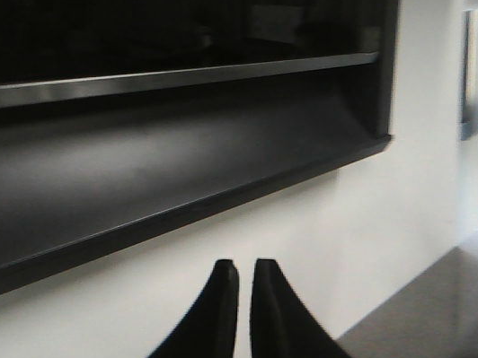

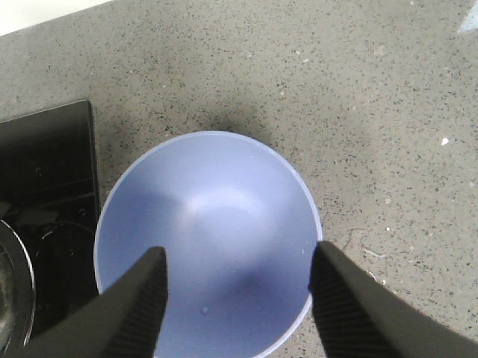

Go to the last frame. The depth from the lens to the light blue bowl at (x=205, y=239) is 0.304 m.
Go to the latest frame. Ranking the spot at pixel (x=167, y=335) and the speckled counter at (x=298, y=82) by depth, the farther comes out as the speckled counter at (x=298, y=82).
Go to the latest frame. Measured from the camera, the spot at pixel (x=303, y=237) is 0.250 m away.
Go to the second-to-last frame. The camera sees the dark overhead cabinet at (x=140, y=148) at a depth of 0.355 m.
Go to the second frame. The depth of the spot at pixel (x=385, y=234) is 0.286 m.
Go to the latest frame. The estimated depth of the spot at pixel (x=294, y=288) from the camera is 0.249 m.
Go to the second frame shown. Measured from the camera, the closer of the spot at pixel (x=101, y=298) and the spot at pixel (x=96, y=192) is the spot at pixel (x=101, y=298).
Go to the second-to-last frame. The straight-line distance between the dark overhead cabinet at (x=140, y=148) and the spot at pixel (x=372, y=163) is 0.419 m.
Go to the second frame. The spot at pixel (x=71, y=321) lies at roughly 0.074 m from the camera.
